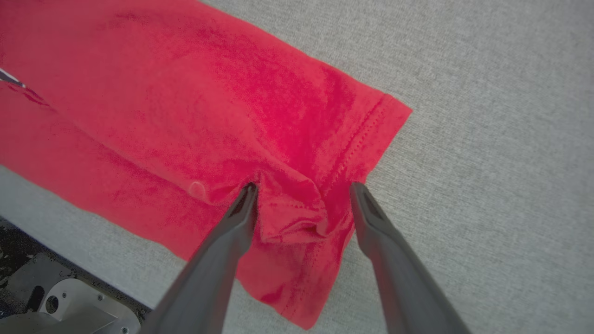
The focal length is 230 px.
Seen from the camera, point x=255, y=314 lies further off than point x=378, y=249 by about 0.049 m.
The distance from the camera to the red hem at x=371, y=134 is 0.118 m.
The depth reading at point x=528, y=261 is 0.118 m.
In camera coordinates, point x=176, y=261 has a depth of 0.124 m.
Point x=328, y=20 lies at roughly 0.134 m from the camera.
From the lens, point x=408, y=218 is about 0.122 m away.
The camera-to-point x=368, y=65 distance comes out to 0.130 m.
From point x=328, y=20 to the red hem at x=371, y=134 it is 0.074 m.
